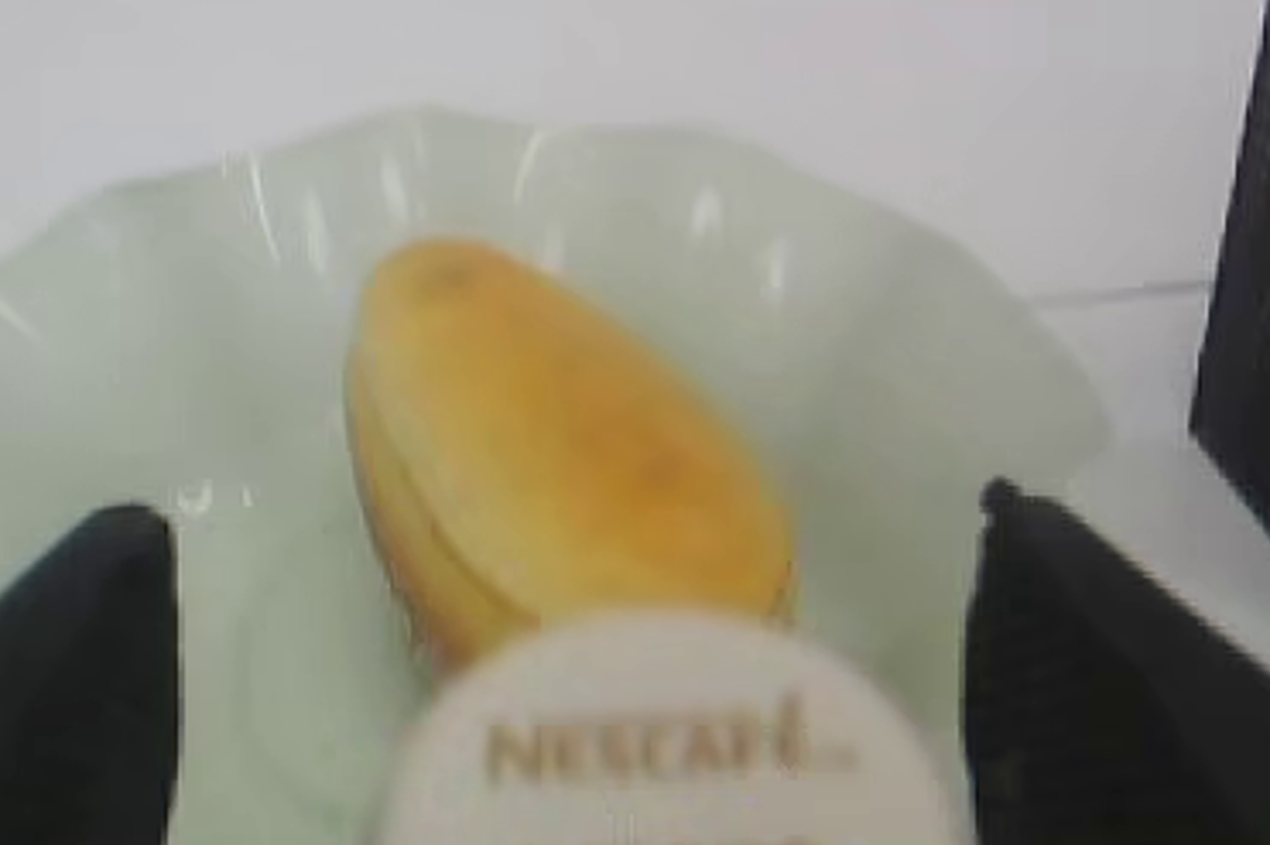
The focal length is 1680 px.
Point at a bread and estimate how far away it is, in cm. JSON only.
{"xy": [545, 473], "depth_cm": 26.9}
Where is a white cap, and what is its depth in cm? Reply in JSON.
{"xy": [665, 833], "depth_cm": 8.6}
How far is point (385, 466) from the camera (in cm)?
29.4
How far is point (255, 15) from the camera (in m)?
0.570
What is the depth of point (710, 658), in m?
0.096
